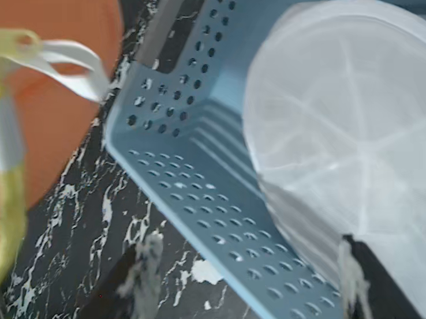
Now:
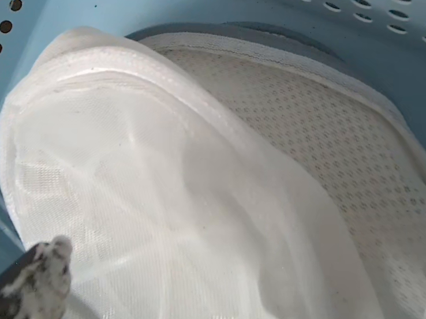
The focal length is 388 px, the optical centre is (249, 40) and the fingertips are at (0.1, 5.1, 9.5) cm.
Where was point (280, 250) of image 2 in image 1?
out of view
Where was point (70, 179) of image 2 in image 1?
[292, 109]
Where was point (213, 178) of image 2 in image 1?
[420, 85]
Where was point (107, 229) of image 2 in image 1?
[317, 145]
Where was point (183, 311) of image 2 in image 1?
[381, 200]
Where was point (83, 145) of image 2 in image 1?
[308, 77]
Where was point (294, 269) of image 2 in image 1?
out of view
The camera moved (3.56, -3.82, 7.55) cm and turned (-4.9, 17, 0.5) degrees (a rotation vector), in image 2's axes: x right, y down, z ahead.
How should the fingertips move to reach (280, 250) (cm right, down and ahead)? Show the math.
Same point in image 1: out of view, so can't triangulate
Estimated depth: about 11.0 cm
Right of the camera: about 0.9 cm
Down from the camera: about 5.5 cm
From the fingertips = (right, down, depth) - fingertips = (0.9, 5.5, 11.0) - (0.1, 5.1, 9.5) = (0.8, 0.4, 1.5) cm
If I closed now, would that point be between the fingertips? maybe
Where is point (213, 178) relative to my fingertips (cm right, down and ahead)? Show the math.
Same point in image 1: (420, 85)
Lens distortion: small
Without the rotation = (420, 85) rotated by (4.9, -17, -0.5) degrees = (295, 48)
Disparity in y = 48 - 178 = -130 px
Pixels from centre = 48 - 40 = 8 px
Depth = (focal length * move down - pixels from centre * move ahead) / disparity = (388 * (-3.82) - 8 * 7.55) / (-130) = (-1482.16 - 60.4) / (-130) = -1542.56 / (-130) = 11.9 cm
Right of the camera: about -1.1 cm
Down from the camera: about 3.9 cm
From the fingertips = (right, down, depth) - fingertips = (-1.1, 3.9, 11.9) - (0.1, 5.1, 9.5) = (-1.2, -1.2, 2.4) cm
If I closed now, would that point be between the fingertips? no
